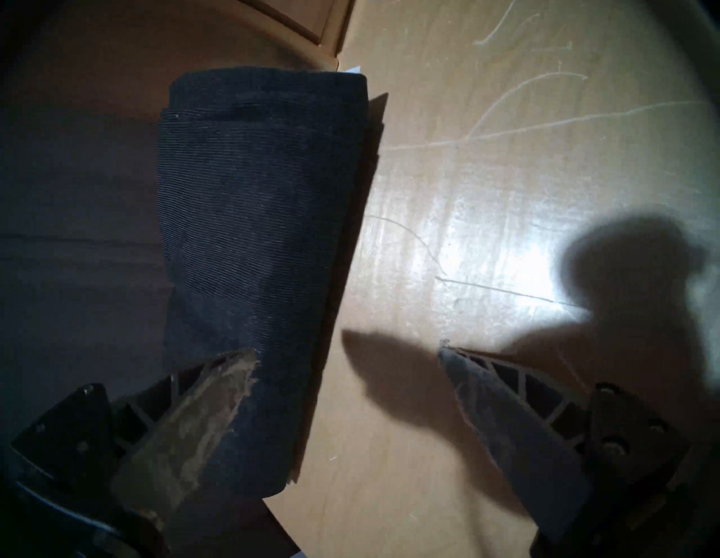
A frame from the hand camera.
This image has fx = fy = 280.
Which of these two is further from the camera: pixel 283,299, pixel 614,339?
Answer: pixel 283,299
Check whether pixel 435,393 lies at a greater depth than pixel 580,300. Return a boolean.
Answer: true
Which one is deeper in the image, pixel 377,260 or pixel 498,370?
Answer: pixel 377,260
Depth to pixel 314,48, please.
Answer: approximately 16.2 cm
How far is pixel 614,339 located from pixel 283,299?
Answer: approximately 14.9 cm
